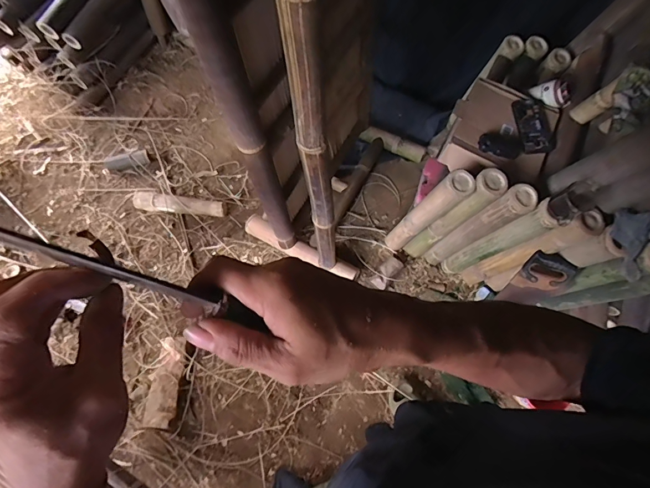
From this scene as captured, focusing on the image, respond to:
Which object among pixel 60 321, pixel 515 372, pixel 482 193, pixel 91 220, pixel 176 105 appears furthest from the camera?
pixel 176 105

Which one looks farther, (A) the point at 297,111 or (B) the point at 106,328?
(A) the point at 297,111

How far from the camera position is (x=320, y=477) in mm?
1226

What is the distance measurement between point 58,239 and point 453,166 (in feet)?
5.203

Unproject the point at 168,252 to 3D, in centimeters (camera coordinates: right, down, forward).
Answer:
(-61.3, 3.1, 158.8)

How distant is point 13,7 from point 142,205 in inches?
35.27

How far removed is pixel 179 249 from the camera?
1584mm

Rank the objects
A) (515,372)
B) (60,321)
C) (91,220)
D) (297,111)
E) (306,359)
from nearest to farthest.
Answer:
(306,359)
(515,372)
(297,111)
(60,321)
(91,220)

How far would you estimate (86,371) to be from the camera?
0.221 meters

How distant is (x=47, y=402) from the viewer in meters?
0.206

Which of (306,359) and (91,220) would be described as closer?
(306,359)

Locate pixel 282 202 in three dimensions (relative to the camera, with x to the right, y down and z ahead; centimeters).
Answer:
(-12.7, -12.7, 120.7)

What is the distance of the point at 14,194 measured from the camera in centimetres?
170.2

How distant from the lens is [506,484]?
0.927ft

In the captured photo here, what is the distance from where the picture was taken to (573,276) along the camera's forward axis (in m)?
1.008

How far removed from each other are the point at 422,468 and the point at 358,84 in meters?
1.275

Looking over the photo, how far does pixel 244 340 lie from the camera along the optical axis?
0.222 m

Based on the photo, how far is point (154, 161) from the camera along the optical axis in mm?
1727

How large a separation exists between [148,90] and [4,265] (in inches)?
37.39

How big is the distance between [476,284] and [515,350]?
1.219 m

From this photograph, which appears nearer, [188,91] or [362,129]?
[362,129]

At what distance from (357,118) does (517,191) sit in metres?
0.798

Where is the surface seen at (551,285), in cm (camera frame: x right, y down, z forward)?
(62.7, 11.5, 104.3)
